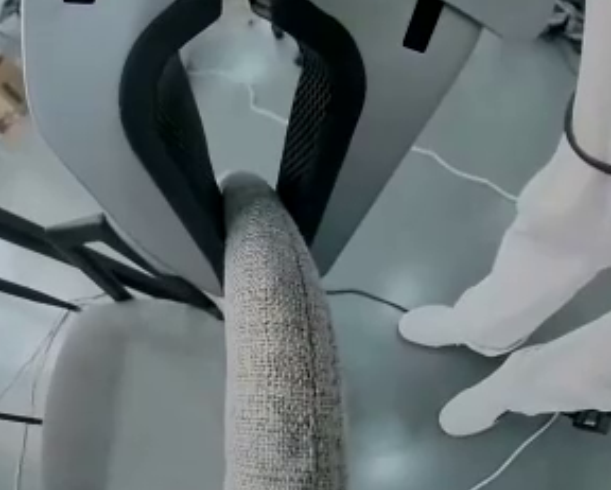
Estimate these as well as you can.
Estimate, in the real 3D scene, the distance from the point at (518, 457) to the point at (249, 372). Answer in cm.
92.8 centimetres.
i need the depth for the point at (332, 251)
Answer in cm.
9.7 centimetres.
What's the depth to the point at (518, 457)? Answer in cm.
62.5 centimetres.
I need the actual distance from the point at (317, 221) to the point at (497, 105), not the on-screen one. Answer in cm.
154.2 centimetres.
